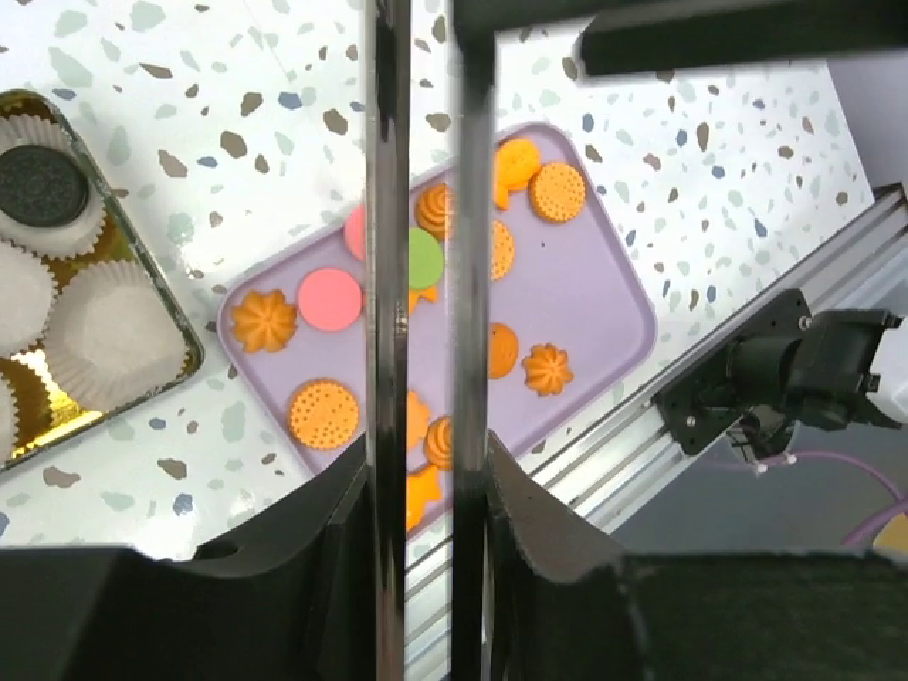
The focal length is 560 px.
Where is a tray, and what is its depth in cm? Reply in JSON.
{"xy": [572, 294], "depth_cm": 45.7}
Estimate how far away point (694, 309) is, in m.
0.51
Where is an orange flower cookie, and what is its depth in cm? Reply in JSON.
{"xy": [263, 318], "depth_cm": 36.1}
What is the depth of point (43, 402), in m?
0.31
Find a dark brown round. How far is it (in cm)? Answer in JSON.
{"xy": [43, 185], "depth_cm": 30.9}
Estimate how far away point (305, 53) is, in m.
0.38
